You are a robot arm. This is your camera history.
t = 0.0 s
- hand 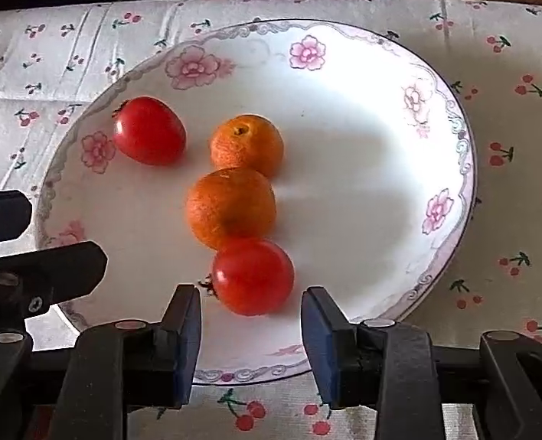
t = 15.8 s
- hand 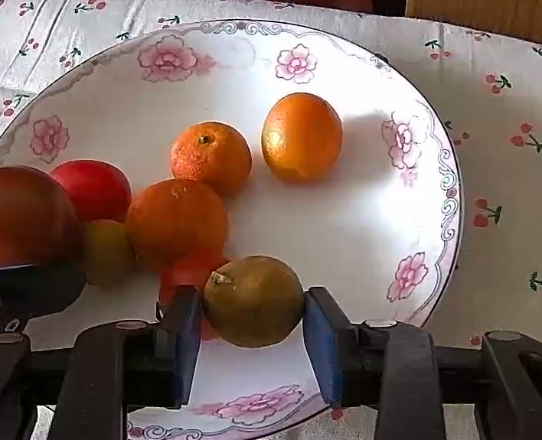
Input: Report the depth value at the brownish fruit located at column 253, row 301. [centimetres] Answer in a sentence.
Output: In camera coordinates, the brownish fruit located at column 253, row 301 has a depth of 14.4 cm.
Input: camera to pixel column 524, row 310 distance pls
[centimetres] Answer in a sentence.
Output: From the viewpoint of this photo, pixel column 524, row 310 is 19.3 cm away.
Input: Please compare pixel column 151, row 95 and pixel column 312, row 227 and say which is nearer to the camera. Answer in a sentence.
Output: In the comparison between pixel column 151, row 95 and pixel column 312, row 227, the closer to the camera is pixel column 312, row 227.
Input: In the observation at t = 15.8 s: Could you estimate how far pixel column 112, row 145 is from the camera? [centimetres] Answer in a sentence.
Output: Relative to the camera, pixel column 112, row 145 sits at a depth of 24.1 cm.
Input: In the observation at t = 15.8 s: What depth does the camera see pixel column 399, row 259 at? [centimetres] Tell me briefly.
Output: The depth of pixel column 399, row 259 is 19.2 cm.
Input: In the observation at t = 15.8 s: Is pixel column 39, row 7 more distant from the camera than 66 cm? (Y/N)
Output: N.
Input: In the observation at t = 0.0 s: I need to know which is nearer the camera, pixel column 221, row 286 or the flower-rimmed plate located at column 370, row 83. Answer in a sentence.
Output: When pixel column 221, row 286 and the flower-rimmed plate located at column 370, row 83 are compared by distance to the camera, the closer is pixel column 221, row 286.
